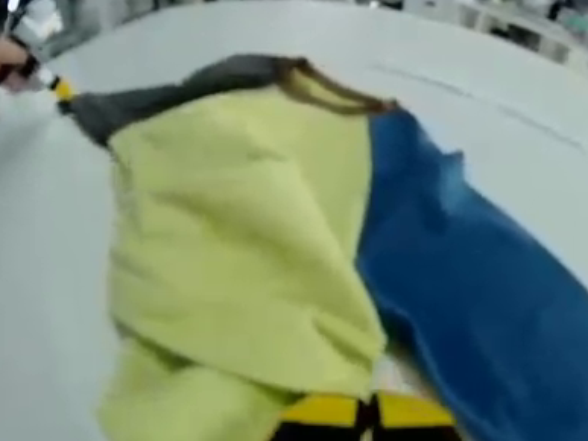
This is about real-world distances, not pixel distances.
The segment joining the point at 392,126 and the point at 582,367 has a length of 224 millimeters.
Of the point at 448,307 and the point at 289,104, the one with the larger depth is the point at 289,104.
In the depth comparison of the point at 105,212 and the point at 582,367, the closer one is the point at 582,367.
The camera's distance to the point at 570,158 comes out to 236 millimeters.
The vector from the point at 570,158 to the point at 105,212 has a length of 431 millimeters.
